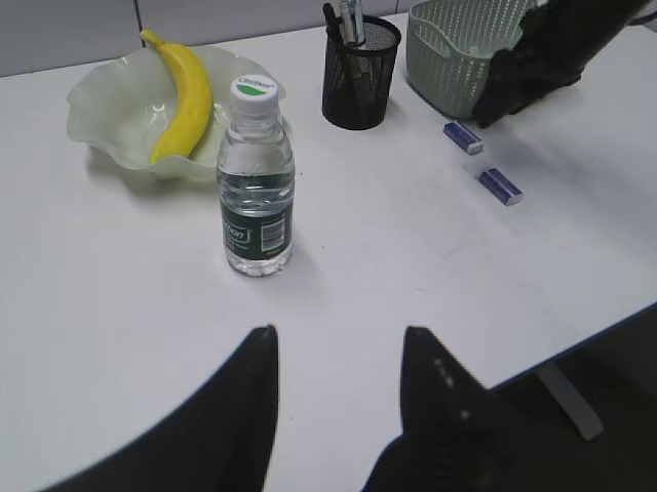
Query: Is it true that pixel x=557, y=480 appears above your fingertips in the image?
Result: no
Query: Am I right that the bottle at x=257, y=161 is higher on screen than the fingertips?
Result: yes
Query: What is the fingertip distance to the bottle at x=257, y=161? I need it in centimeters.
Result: 24.6 cm
